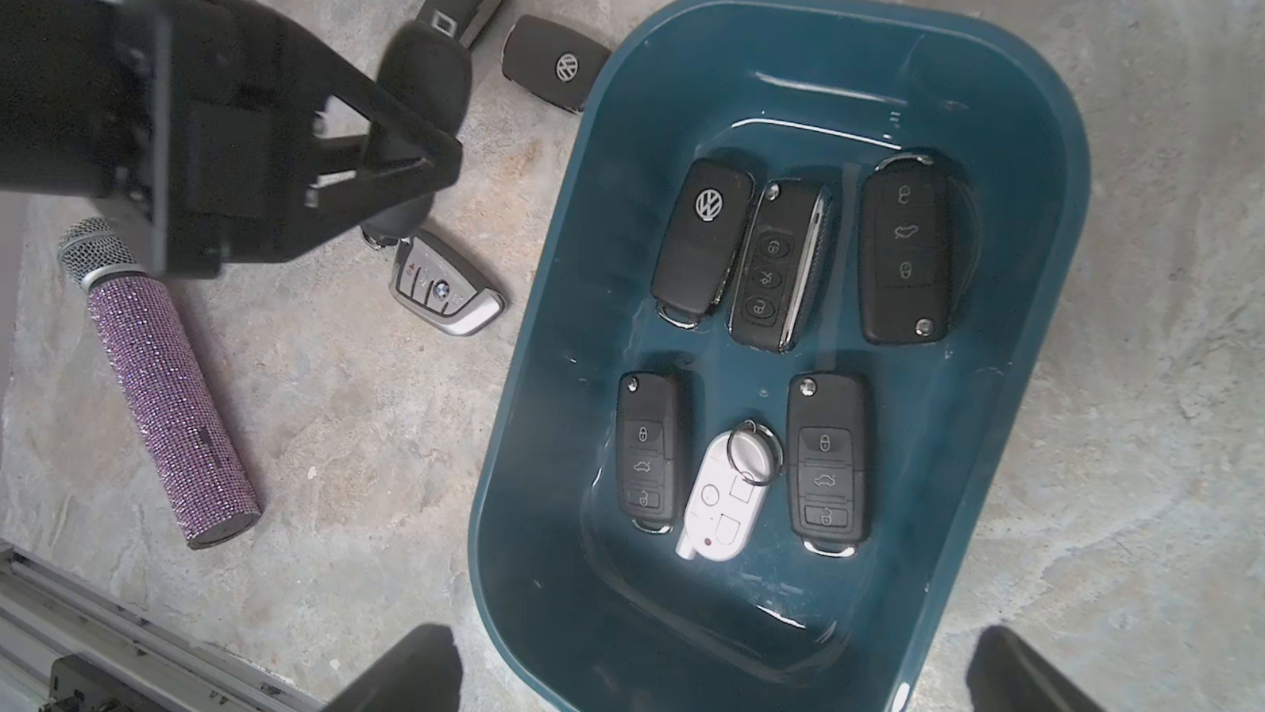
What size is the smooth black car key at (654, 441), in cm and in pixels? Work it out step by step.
Real size ≈ 6.8 cm
Edges: (654, 374), (654, 532)
Size in pixels = 532 − 374 = 158 px
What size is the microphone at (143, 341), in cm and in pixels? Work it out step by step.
Real size ≈ 24.3 cm
Edges: (89, 219), (231, 538)
Size in pixels = √((231 − 89)² + (538 − 219)²) = 349 px
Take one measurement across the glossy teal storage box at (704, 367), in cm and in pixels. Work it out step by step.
Real size ≈ 16.9 cm
Edges: (525, 312), (998, 457)
Size in pixels = √((998 − 525)² + (457 − 312)²) = 495 px
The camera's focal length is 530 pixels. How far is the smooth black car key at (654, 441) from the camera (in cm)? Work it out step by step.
Distance from the camera = focal length × real size / size in pixels = 530 × 6.8 / 158 = 22.8 cm
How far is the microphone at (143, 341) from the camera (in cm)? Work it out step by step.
Distance from the camera = focal length × real size / size in pixels = 530 × 24.3 / 349 = 36.9 cm
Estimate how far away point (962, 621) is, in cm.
21.1
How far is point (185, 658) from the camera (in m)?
0.39
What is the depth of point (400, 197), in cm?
19.7
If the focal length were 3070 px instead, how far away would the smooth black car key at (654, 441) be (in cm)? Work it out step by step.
Distance from the camera = focal length × real size / size in pixels = 3070 × 6.8 / 158 = 132.1 cm
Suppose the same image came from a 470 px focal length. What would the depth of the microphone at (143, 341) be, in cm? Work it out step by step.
Distance from the camera = focal length × real size / size in pixels = 470 × 24.3 / 349 = 32.7 cm
